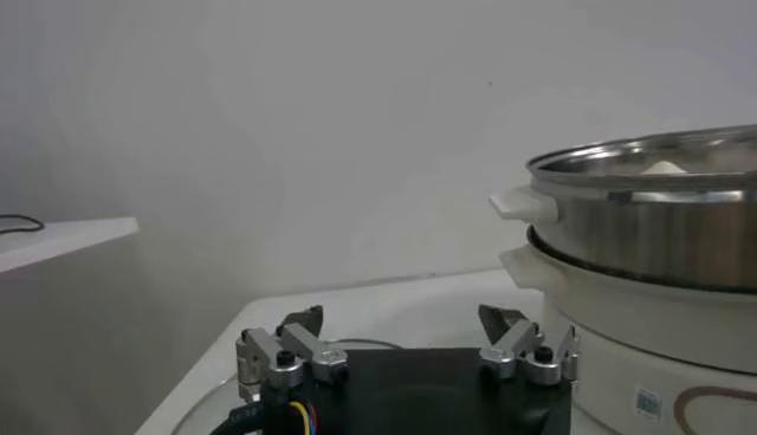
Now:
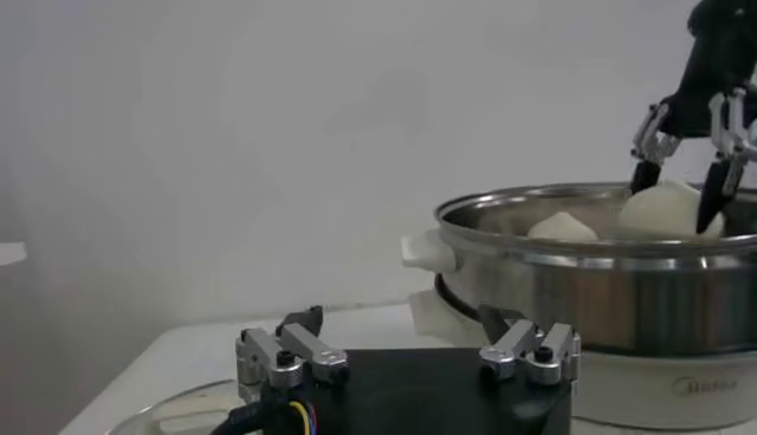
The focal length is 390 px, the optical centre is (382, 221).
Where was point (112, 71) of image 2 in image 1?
[195, 60]
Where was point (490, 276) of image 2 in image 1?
[596, 221]
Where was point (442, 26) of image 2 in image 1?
out of view
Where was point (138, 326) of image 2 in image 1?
[227, 298]
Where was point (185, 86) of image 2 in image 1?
[259, 69]
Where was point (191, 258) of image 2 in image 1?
[271, 233]
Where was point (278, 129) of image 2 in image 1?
[348, 104]
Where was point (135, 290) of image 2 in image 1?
[223, 264]
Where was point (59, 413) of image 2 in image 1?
[165, 375]
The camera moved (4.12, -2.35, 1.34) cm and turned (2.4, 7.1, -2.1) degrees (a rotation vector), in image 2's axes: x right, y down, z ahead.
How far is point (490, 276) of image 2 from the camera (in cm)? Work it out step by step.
Match in image 1: (596, 221)
Lens distortion: small
Without the rotation = (596, 221) rotated by (-2.4, -7.1, 2.1) degrees = (537, 243)
Parallax in x = 537 - 490 = 47 px
Pixels from centre = 537 - 382 = 155 px
Depth = (focal length · move right - pixels from centre · move ahead) / parallax = (390 · 4.12 - 155 · 1.34) / 47 = (1606.8 - 207.7) / 47 = 1399.1 / 47 = 29.8 cm
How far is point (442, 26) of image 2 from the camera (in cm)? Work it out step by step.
Match in image 1: out of view, so can't triangulate
Depth by eye ≈ 64.2 cm
